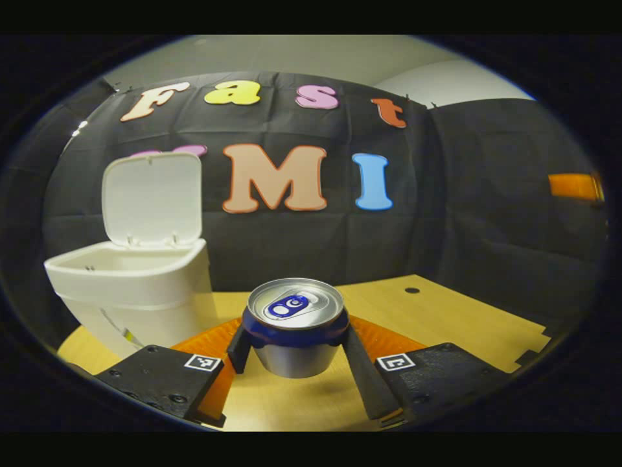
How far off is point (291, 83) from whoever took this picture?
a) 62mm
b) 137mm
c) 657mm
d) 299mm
c
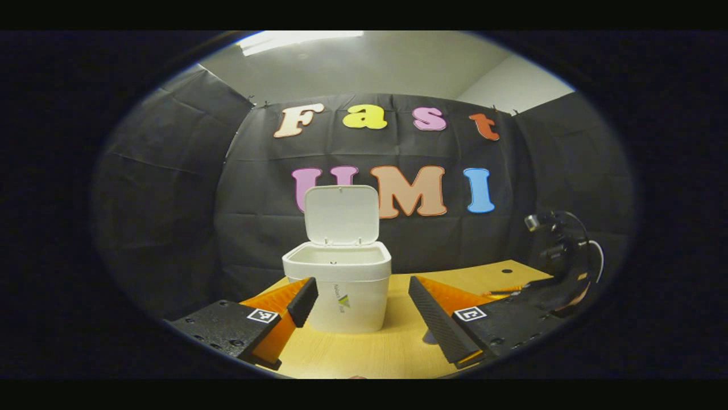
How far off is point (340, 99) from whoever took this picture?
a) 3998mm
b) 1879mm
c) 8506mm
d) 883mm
d
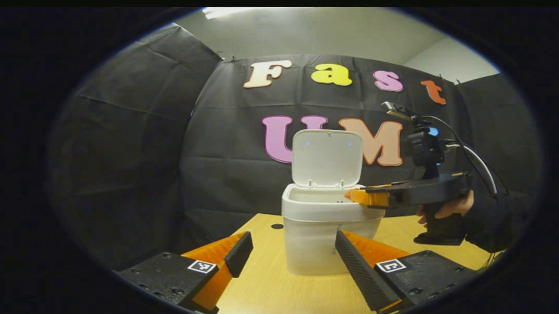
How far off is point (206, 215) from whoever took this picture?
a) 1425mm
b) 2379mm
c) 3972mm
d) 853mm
d
